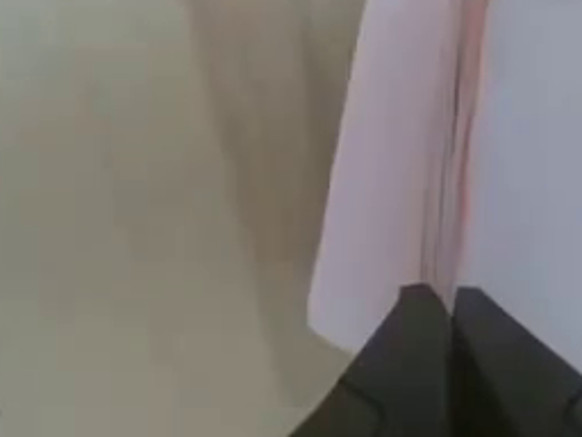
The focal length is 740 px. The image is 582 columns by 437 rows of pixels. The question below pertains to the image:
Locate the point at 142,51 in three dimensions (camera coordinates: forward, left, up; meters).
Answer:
(0.146, 0.028, 0.033)

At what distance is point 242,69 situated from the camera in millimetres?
148

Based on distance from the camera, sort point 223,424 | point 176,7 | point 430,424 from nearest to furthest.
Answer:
point 430,424, point 176,7, point 223,424

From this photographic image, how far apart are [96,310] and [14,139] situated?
0.038m

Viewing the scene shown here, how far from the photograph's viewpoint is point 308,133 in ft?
0.497

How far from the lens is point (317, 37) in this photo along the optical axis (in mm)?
147

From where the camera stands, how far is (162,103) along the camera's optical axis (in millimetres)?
148

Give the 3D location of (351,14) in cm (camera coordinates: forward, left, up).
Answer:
(14.7, -1.2, 4.1)

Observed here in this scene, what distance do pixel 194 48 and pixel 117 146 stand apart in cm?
2.5

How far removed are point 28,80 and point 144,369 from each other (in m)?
0.063

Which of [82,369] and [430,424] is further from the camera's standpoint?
[82,369]

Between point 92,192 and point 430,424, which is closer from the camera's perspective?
point 430,424

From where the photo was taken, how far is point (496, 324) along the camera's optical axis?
0.084m

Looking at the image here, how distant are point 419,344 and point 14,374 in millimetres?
108

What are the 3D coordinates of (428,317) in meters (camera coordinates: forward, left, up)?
(0.086, -0.016, -0.012)

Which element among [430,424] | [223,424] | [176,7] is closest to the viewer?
[430,424]

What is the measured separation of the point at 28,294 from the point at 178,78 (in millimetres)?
53

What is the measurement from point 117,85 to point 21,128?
0.066ft

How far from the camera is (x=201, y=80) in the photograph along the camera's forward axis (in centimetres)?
14.8

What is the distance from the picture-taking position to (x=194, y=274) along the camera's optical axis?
0.515 feet

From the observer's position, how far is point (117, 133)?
0.149 metres

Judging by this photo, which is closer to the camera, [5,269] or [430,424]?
[430,424]

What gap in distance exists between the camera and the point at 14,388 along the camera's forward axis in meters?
0.160
